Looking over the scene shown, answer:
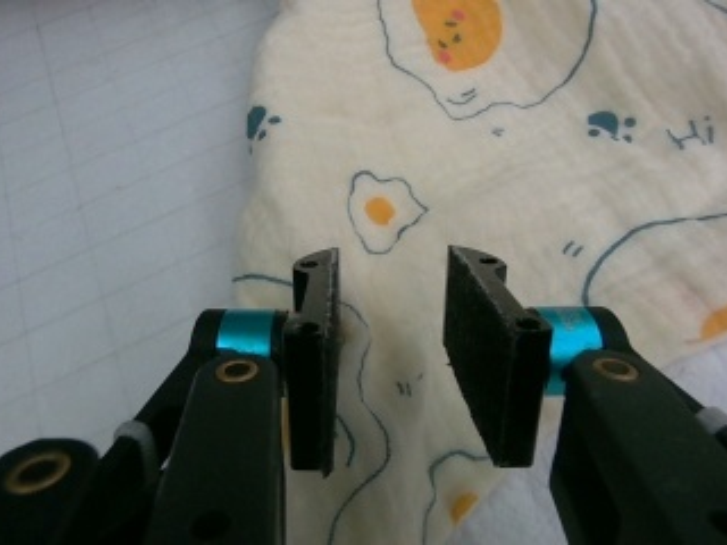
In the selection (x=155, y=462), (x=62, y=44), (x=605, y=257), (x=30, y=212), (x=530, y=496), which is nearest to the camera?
(x=155, y=462)

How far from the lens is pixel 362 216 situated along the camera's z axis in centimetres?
14.5

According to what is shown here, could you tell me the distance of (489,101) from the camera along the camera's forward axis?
0.566ft

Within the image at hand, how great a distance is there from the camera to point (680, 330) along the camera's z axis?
12.8 cm

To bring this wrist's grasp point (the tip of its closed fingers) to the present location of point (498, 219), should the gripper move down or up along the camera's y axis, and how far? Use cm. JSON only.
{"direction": "up", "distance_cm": 2.2}

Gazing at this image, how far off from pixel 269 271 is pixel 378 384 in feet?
0.14

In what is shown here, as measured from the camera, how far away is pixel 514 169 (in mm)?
157

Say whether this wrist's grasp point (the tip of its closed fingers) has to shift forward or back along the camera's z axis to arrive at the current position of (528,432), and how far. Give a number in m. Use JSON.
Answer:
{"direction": "back", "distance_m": 0.038}

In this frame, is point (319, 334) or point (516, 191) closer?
point (319, 334)

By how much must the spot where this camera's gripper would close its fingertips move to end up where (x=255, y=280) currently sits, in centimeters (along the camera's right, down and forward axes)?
(-3.3, -0.4, 1.8)

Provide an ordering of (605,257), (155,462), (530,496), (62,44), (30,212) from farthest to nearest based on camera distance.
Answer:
(62,44), (30,212), (605,257), (530,496), (155,462)

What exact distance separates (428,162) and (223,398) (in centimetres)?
11.8

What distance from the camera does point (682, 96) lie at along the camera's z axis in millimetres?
167

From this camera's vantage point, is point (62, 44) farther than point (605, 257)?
Yes

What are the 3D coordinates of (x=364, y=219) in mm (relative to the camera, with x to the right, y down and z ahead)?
(0, -16, 146)

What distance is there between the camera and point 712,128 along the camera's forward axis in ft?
0.52

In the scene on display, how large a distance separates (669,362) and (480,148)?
0.08 metres

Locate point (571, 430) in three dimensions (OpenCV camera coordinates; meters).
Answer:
(0.029, 0.022, 0.070)

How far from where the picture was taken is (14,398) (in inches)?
5.12

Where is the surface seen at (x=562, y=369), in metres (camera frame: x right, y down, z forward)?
(0.030, 0.014, 0.075)

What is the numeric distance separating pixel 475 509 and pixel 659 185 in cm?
10.9

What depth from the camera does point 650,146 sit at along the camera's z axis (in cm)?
15.8

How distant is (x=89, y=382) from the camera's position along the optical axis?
0.429ft

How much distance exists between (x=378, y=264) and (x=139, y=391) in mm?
72

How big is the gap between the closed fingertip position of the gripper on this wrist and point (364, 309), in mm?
20

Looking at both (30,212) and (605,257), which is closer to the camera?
(605,257)
